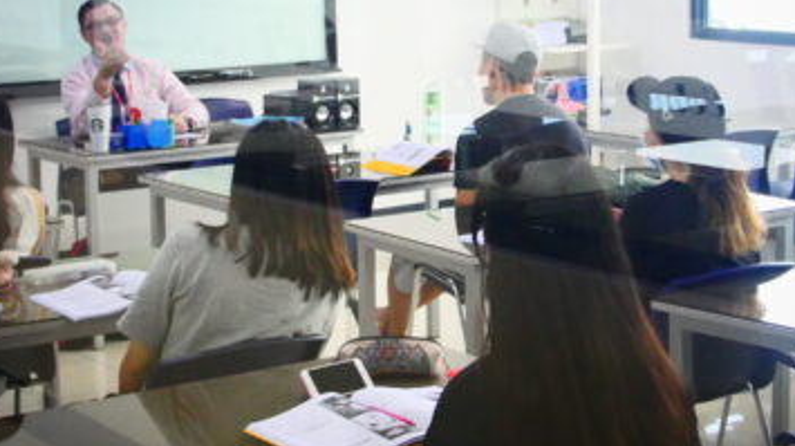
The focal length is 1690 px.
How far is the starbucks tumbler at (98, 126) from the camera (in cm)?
668.9
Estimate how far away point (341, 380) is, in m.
3.205
